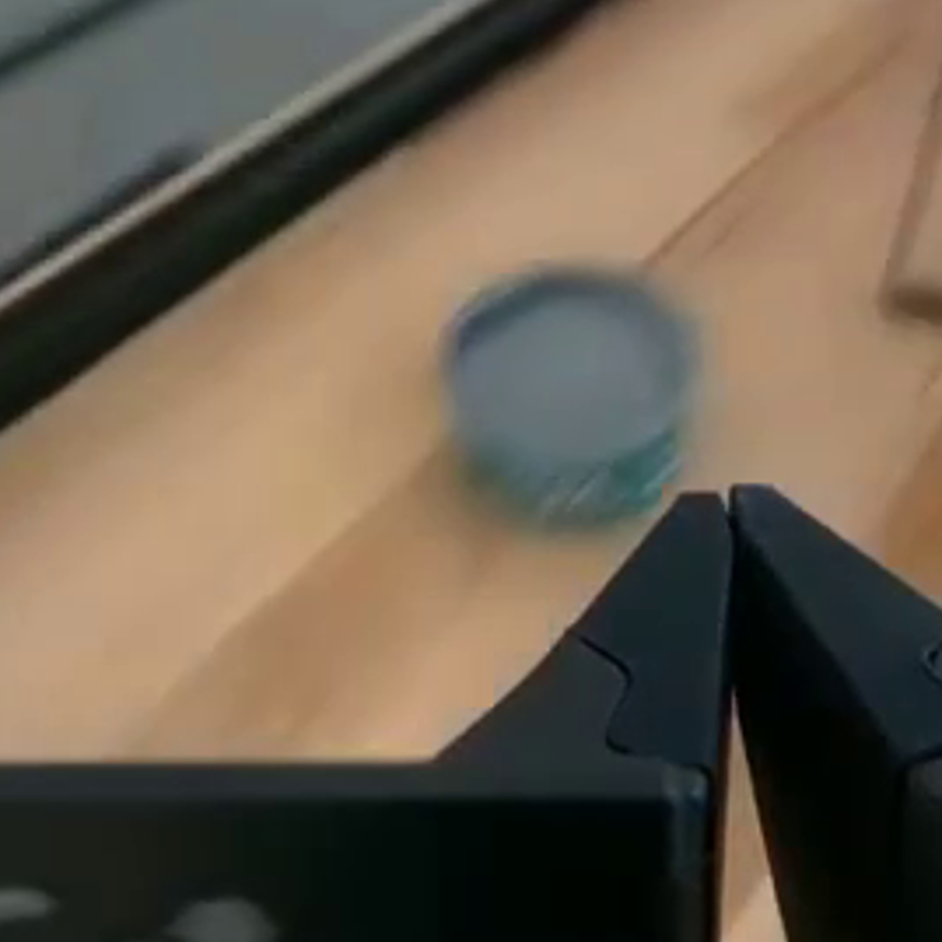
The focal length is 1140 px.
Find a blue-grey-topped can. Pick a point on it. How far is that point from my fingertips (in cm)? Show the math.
Where the fingertips would meet: pixel (721, 540), depth ≈ 11.0 cm
Blue-grey-topped can: pixel (572, 348), depth ≈ 29.7 cm
Forward = object depth − fingertip depth = 29.7 − 11.0 = 18.7 cm
Right of the fingertips ≈ -2.2 cm
Down from the fingertips ≈ -1.7 cm
Straight-line distance = √(forward² + right² + down²) = √(18.7² + (-2.2)² + (-1.7)²) = 18.9 cm
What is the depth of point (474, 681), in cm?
26.6
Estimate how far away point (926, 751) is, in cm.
6.0
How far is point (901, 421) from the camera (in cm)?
31.5
